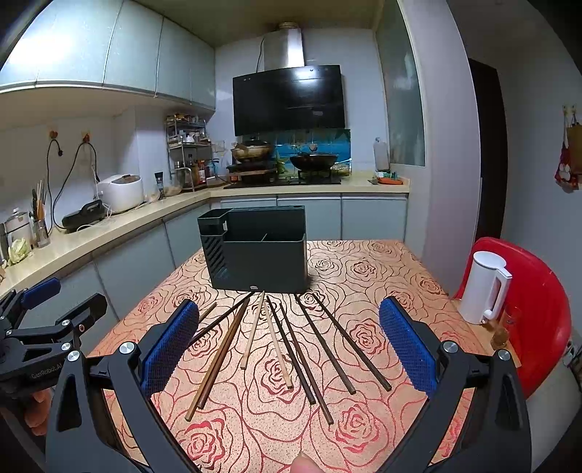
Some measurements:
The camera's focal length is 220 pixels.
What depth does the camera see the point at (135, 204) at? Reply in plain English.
About 105.3 cm from the camera.
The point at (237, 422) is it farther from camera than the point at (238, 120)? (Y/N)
N
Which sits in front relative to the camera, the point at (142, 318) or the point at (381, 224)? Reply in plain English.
The point at (142, 318), it seems.
